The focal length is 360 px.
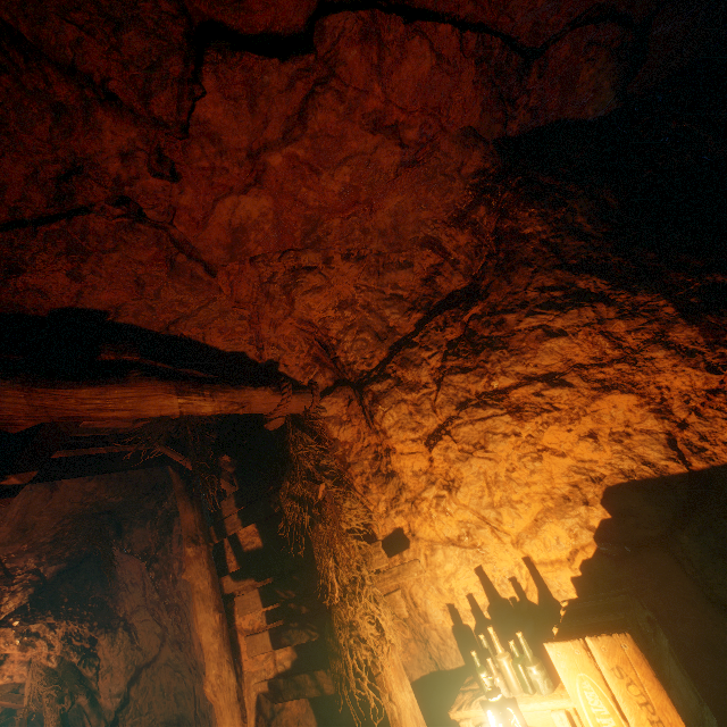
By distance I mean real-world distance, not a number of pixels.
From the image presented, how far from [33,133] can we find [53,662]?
10.1 m

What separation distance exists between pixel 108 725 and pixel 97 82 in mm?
10973

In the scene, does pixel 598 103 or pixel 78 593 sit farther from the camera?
pixel 78 593

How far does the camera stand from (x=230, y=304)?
3453 mm

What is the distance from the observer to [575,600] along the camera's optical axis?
3.02 meters

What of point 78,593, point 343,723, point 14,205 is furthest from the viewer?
point 78,593

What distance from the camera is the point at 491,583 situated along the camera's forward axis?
3.71m

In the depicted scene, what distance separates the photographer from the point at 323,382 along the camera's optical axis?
14.3 ft

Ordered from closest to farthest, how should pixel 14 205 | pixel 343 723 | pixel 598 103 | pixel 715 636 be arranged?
1. pixel 14 205
2. pixel 715 636
3. pixel 598 103
4. pixel 343 723

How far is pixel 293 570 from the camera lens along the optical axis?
4859 millimetres

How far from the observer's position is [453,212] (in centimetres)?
341

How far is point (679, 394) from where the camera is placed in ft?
9.06

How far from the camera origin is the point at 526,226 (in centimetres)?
311

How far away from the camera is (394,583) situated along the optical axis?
375cm

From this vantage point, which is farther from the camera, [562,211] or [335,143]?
[562,211]

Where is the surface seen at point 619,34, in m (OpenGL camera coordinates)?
(1.77, 2.27, -2.51)

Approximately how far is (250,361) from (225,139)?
2.30 metres

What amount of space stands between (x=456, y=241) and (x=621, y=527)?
2.94 metres

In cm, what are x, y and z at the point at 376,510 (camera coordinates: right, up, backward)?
(15, -167, -412)

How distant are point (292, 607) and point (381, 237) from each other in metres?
4.43

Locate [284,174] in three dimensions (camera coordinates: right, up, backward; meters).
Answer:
(-0.54, 1.28, -2.47)

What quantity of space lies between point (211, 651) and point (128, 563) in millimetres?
3549

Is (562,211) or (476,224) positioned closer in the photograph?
(562,211)
